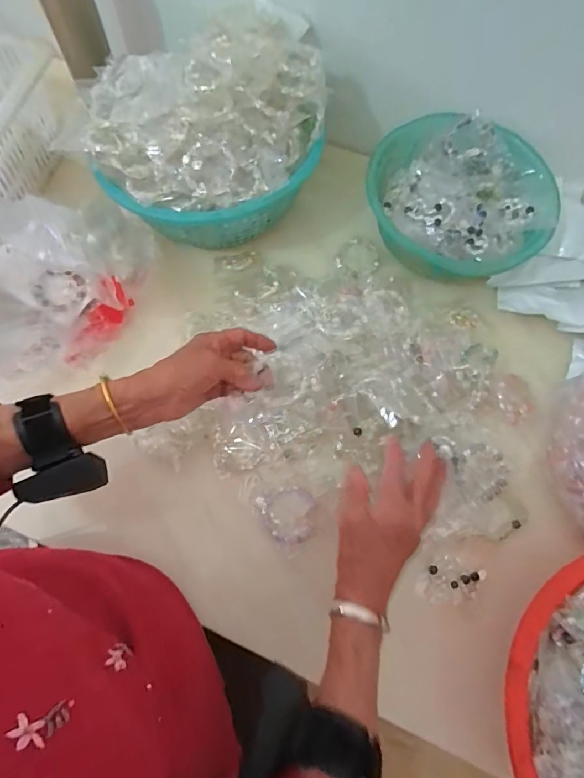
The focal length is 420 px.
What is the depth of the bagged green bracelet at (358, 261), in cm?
60.3
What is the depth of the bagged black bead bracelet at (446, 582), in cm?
45.4
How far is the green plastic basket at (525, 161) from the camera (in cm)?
56.4
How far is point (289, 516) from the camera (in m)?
0.47
